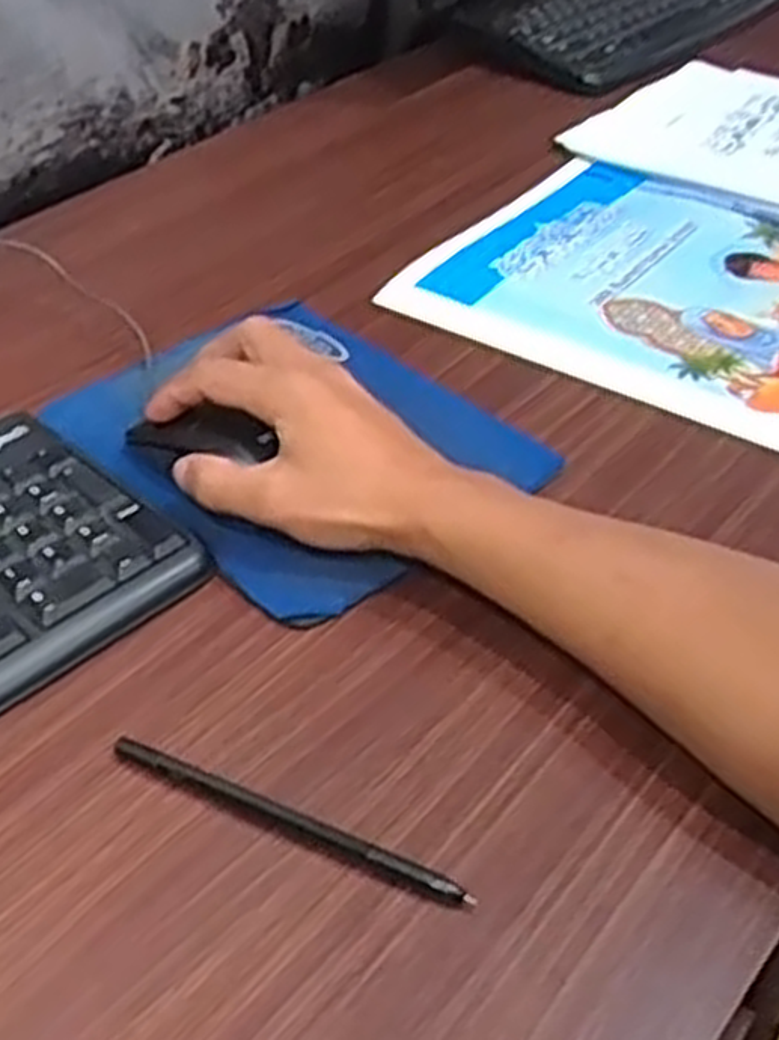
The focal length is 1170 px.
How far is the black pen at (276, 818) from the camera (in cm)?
41.1
